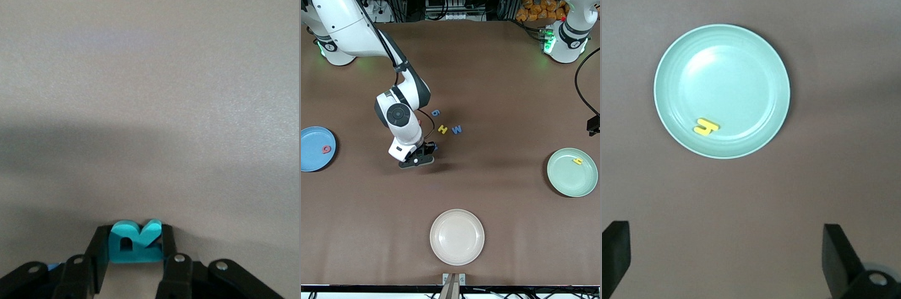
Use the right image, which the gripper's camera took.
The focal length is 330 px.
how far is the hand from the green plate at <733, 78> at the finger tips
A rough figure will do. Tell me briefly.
35 cm in a straight line.
